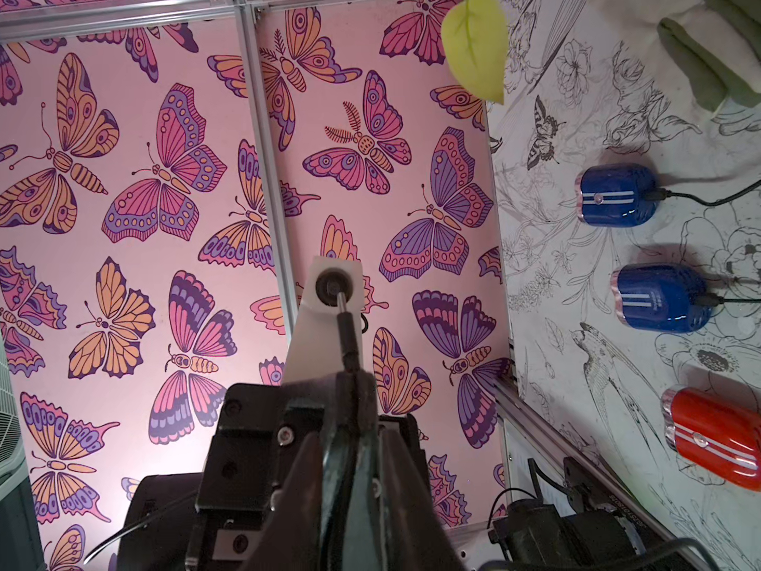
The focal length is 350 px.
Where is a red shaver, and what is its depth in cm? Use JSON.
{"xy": [726, 440], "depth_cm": 25.5}
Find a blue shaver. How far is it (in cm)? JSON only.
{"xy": [616, 196], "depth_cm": 31.8}
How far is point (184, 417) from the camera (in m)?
0.699
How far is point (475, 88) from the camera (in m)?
0.161
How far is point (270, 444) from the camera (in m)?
0.158
